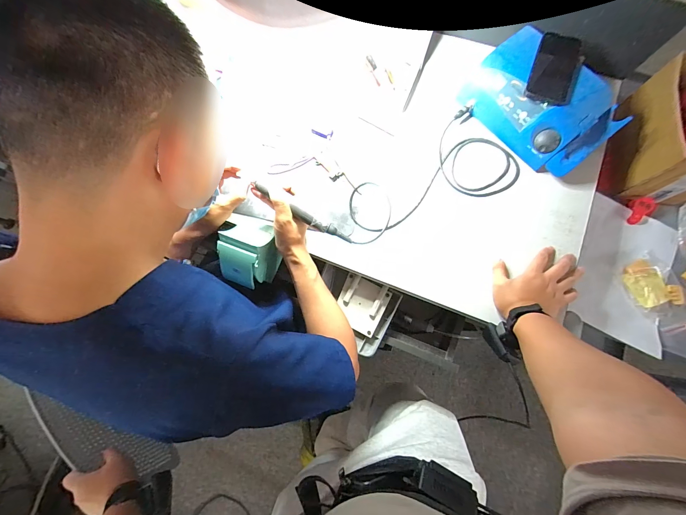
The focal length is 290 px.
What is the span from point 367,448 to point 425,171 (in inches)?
22.45

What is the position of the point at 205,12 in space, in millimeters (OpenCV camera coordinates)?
(-275, -489, 585)

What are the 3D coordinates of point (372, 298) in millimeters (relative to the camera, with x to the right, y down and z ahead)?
(60, 85, 602)

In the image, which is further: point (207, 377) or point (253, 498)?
point (253, 498)

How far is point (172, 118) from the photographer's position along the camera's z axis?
263 millimetres

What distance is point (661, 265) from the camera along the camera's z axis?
2.160ft

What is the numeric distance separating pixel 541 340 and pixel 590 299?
0.374m

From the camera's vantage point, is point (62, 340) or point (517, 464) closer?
point (62, 340)

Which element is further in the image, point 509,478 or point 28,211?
point 509,478

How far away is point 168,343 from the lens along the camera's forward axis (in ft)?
0.916

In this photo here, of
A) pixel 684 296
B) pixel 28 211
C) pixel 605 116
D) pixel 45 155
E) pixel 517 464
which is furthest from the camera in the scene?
pixel 517 464

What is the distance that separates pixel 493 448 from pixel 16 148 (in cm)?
166.3

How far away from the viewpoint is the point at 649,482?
18.4 cm

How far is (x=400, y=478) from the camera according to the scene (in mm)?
425

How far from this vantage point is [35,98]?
0.700 feet

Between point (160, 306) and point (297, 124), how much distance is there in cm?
47.6

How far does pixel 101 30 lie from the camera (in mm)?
217

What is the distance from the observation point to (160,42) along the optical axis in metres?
0.240

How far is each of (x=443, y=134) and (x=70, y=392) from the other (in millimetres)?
695

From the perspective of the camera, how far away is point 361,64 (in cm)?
64.7

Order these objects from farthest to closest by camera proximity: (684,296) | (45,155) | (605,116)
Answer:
1. (684,296)
2. (605,116)
3. (45,155)

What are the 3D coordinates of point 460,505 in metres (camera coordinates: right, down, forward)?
(0.150, 0.316, 0.374)

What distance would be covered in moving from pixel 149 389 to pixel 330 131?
1.777 ft
